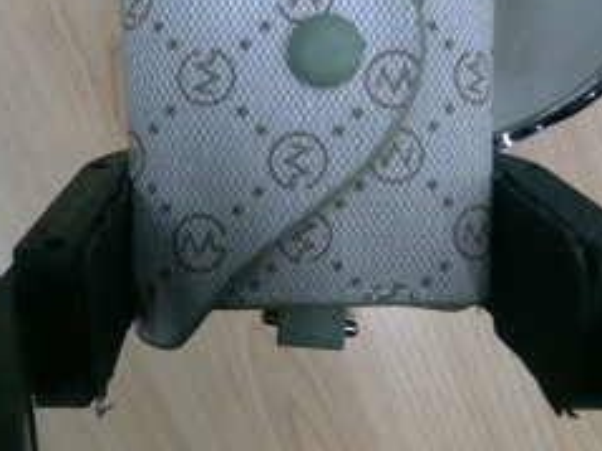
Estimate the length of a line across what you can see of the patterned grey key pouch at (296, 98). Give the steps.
Actual size ≈ 5.4 cm
Edge pixels: (129, 98), (489, 98)
Size in the image = 489 - 129 = 360 px
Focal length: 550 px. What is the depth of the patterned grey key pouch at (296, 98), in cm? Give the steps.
Depth = focal length · actual size / size in the image = 550 · 5.4 / 360 = 8.2 cm
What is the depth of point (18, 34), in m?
0.20
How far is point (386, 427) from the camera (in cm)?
24.6
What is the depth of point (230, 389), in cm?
23.1
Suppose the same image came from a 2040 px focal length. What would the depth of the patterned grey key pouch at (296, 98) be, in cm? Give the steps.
Depth = focal length · actual size / size in the image = 2040 · 5.4 / 360 = 30.6 cm
